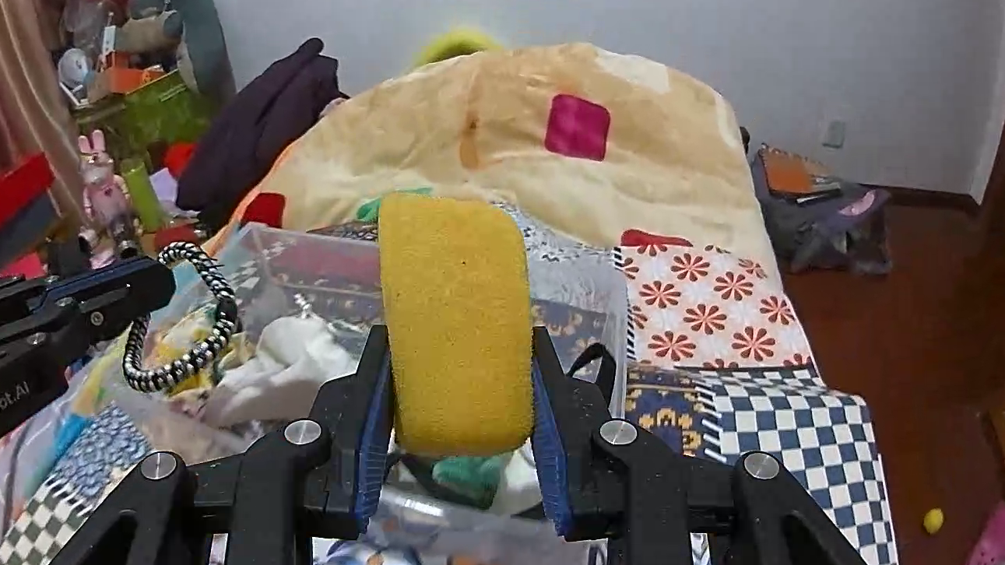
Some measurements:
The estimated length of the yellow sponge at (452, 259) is 6 centimeters.
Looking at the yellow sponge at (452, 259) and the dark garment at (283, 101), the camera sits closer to the yellow sponge.
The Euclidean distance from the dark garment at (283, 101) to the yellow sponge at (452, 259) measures 84 centimeters.
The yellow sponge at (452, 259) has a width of 3 centimeters.
